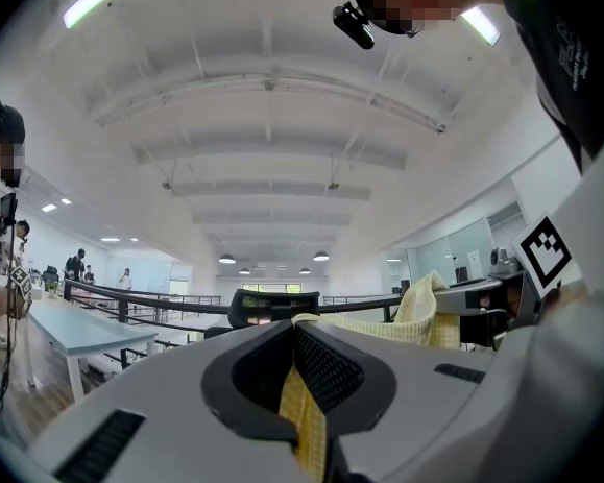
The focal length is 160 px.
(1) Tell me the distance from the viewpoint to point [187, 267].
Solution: Point [187, 267] lies at roughly 5206 millimeters from the camera.
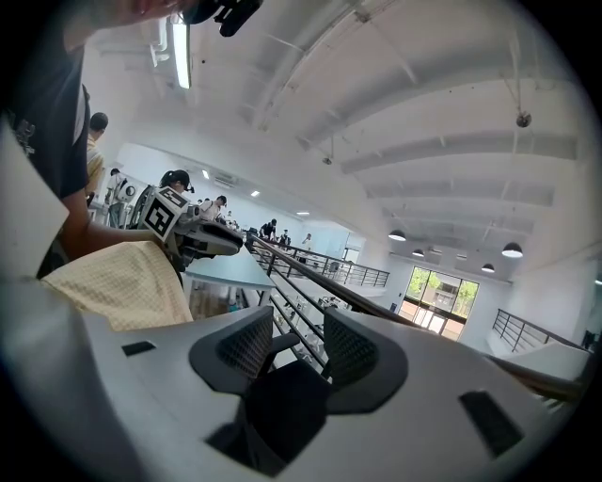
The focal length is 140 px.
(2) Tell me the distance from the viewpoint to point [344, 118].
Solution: Point [344, 118] lies at roughly 2219 millimeters from the camera.
